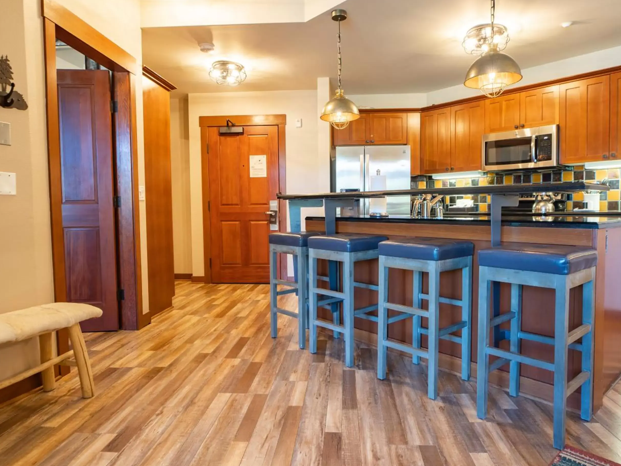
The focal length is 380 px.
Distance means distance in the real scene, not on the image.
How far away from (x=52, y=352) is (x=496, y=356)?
2.36 meters

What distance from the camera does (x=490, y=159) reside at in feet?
14.5

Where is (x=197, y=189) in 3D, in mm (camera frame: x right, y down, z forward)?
(-1535, -587, 5222)

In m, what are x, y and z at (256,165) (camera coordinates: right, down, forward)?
(-0.71, -0.91, 5.09)

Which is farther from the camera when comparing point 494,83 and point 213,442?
point 494,83

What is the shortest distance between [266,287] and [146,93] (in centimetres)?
256

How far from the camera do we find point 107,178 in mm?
3024

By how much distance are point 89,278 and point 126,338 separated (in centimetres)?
62

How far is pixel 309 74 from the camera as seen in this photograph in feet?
14.8

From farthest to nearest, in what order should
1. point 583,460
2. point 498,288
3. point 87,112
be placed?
1. point 87,112
2. point 498,288
3. point 583,460

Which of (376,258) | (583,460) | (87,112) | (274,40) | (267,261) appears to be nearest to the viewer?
(583,460)

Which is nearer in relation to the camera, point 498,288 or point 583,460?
point 583,460

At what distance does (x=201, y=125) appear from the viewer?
203 inches

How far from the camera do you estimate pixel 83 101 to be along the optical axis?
9.81ft

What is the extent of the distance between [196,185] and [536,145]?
4195mm

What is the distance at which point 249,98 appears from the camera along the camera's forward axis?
16.9 feet

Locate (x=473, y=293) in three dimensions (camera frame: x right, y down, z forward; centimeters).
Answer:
(90, 34, 206)

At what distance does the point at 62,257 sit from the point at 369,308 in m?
1.83

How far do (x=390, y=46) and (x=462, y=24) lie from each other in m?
0.71

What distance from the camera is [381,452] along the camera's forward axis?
4.71ft

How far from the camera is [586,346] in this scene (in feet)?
5.26

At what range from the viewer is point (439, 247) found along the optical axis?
181 centimetres

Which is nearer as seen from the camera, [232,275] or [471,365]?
[471,365]
